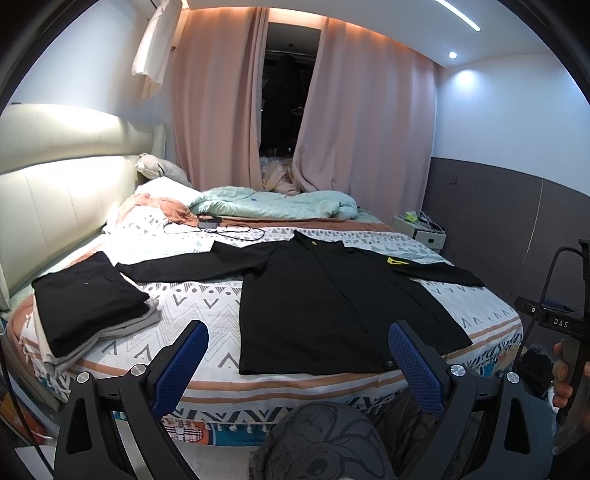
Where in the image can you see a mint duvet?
[273,201]

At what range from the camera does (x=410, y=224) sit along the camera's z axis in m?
1.822

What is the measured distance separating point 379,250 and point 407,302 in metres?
0.462

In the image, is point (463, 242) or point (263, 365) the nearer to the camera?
point (263, 365)

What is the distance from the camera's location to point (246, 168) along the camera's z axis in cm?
174.0

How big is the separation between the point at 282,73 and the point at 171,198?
65.67 inches

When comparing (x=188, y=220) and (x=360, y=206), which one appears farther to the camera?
(x=360, y=206)

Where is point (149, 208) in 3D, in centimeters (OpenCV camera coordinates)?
(-70.7, -23.3, 91.7)

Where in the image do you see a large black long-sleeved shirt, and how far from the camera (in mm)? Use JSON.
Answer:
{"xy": [325, 310], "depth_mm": 530}

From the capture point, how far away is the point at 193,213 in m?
1.238

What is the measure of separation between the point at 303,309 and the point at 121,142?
141.7 cm

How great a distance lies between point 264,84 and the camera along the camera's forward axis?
172.3 cm

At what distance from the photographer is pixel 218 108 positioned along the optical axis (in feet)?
4.858

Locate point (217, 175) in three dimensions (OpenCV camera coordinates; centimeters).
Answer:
(-64.6, -66.6, 171.1)

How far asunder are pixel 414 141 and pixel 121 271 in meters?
2.392

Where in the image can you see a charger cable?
(229,231)

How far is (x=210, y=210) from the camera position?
130.4 centimetres

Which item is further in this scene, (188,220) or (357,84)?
(357,84)

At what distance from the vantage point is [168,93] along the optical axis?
133.6 centimetres

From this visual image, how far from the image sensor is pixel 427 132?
71.25 inches
